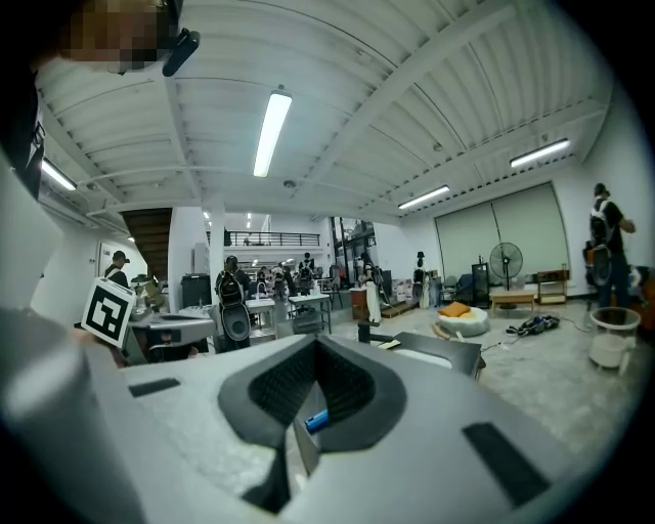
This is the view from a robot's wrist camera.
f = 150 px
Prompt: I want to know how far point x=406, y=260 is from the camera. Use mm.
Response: Around 4849 millimeters.

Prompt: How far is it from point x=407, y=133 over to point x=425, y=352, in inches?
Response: Around 96.3 inches.

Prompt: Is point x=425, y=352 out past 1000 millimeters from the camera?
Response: No.

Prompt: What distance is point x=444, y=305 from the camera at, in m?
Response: Around 3.465 meters.

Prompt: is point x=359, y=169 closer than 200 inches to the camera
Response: Yes.

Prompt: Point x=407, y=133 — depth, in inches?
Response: Around 60.8 inches.

